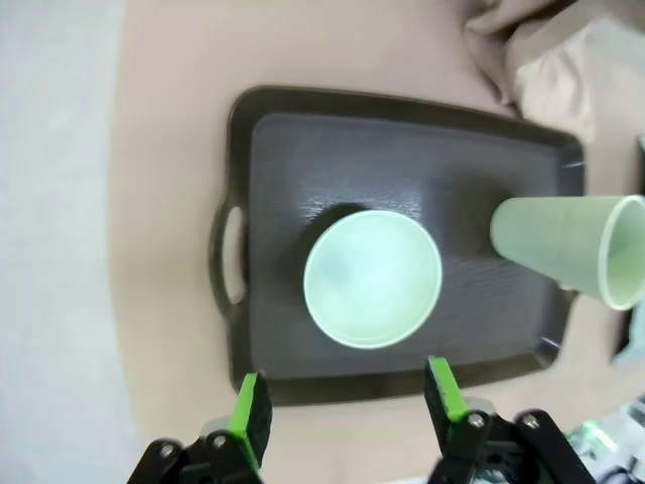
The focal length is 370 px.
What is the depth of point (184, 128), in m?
0.283
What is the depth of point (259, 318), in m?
0.331
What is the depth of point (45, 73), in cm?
23.4
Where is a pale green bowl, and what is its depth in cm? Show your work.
Position in the image: (373, 277)
Endpoints: (372, 210), (372, 349)
Size in pixels = 349 - 210 = 139 px
Real size ≈ 12.3 cm
Distance from the camera = focal length * real size / size in pixels = 370 * 12.3 / 139 = 32.7 cm
